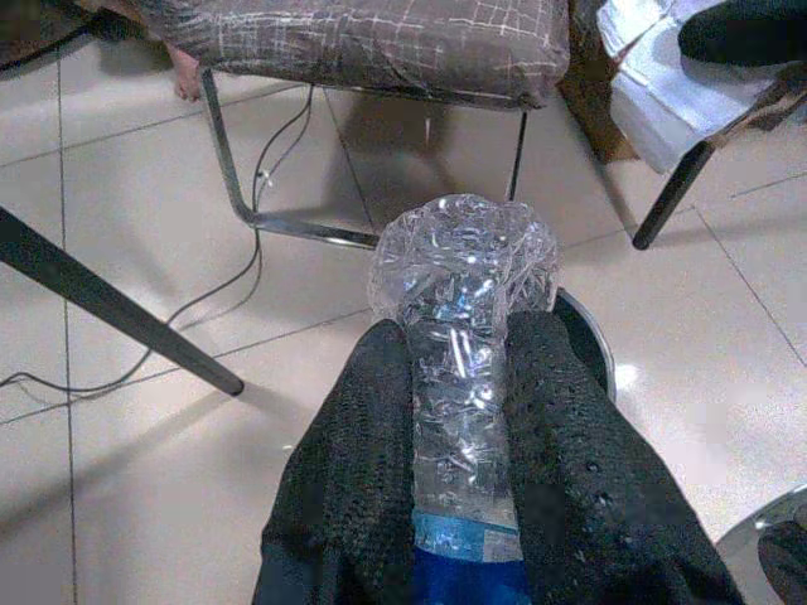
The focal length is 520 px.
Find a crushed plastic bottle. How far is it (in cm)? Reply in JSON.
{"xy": [463, 261], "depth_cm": 10.5}
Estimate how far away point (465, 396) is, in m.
0.094
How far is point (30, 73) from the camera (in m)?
1.038
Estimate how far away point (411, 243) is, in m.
0.113
